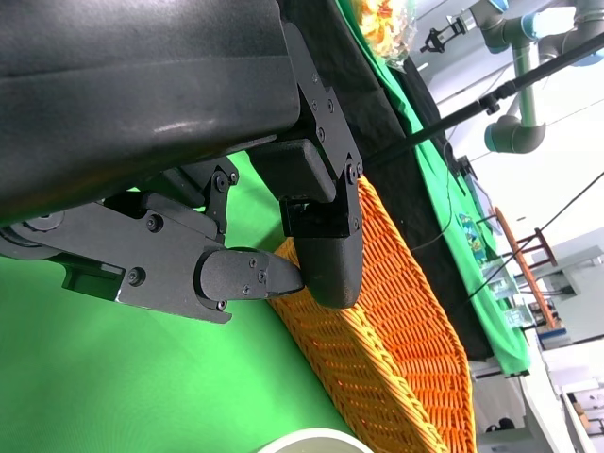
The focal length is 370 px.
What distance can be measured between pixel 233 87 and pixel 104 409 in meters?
0.19

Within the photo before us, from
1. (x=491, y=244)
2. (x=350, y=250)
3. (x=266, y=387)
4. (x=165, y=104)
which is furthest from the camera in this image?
(x=491, y=244)

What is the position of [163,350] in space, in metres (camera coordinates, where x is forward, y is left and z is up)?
(0.228, 0.089, -0.076)

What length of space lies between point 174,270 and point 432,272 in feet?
2.84

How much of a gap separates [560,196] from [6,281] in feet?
6.42

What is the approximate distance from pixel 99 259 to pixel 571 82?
192.4cm

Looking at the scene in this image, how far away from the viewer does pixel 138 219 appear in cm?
8.5

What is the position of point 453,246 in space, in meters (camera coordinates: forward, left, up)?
(0.849, -0.332, -0.045)

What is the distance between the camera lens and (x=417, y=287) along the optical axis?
44.9 centimetres

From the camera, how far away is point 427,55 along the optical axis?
1322mm

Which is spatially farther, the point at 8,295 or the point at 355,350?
the point at 355,350

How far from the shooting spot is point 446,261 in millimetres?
865

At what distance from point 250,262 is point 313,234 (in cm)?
3.0

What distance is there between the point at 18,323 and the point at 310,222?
14.9cm

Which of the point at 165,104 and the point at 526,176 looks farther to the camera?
the point at 526,176

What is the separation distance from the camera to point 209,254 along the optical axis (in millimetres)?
100

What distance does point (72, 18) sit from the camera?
48mm

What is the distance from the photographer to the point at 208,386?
0.797 feet

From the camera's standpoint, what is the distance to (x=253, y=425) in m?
0.26

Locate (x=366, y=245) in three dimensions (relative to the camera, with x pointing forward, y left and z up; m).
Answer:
(0.441, -0.069, -0.022)

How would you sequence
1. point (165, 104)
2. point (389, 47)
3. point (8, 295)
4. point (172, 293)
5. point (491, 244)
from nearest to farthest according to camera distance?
point (165, 104), point (172, 293), point (8, 295), point (389, 47), point (491, 244)

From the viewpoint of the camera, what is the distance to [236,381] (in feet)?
0.87

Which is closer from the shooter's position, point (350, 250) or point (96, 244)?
point (96, 244)
